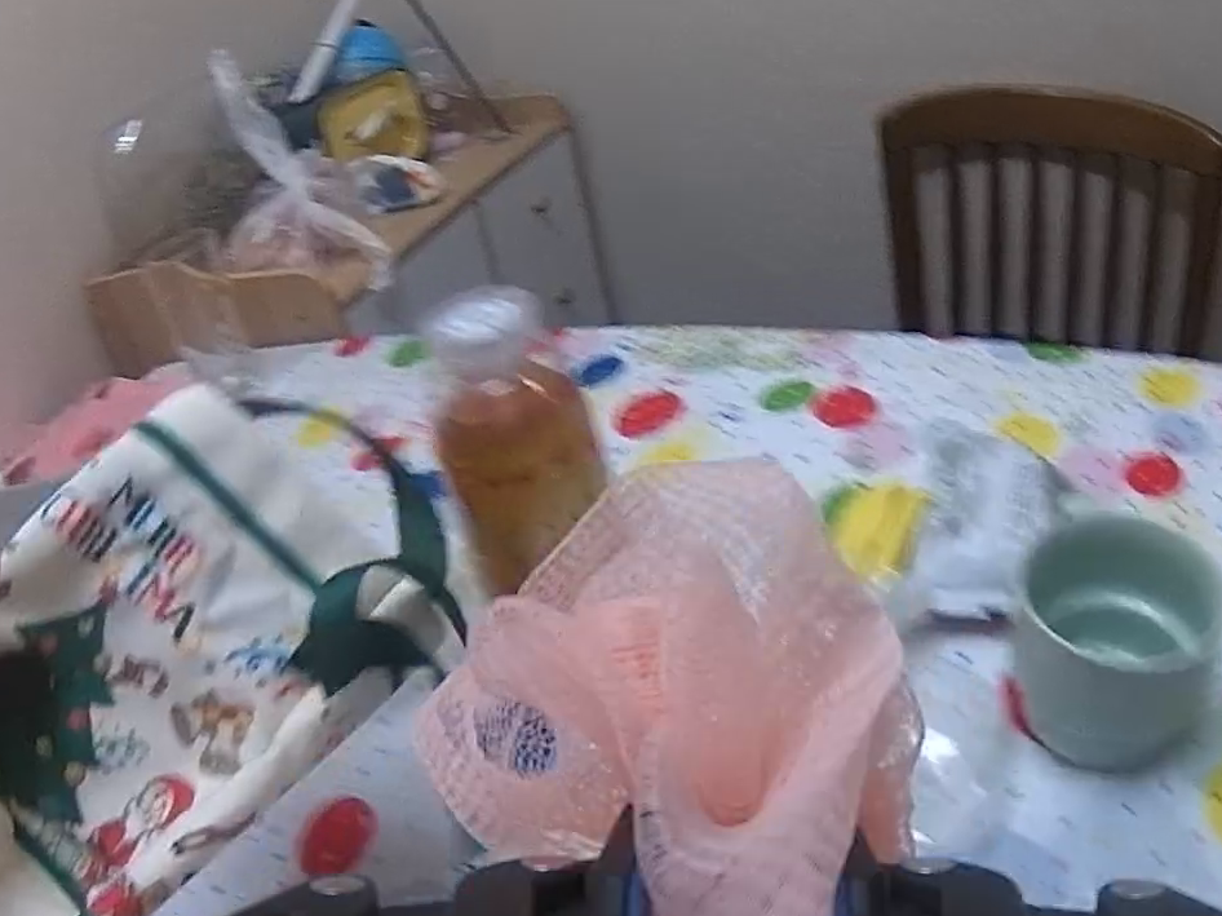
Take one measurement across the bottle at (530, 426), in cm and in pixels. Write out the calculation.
True size ~ 6.3 cm
Edges: (440, 461), (588, 405)
Apparent size = sqrt((588 - 440)**2 + (461 - 405)**2) = 158 px
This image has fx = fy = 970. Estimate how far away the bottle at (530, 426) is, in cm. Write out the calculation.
Depth = focal length * true size / apparent size = 970 * 6.3 / 158 = 38.7 cm
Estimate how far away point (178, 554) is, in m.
0.258
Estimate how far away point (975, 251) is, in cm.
124.5
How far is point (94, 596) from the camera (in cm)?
24.2
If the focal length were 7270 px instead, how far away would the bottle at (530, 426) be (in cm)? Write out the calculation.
Depth = focal length * true size / apparent size = 7270 * 6.3 / 158 = 289.9 cm
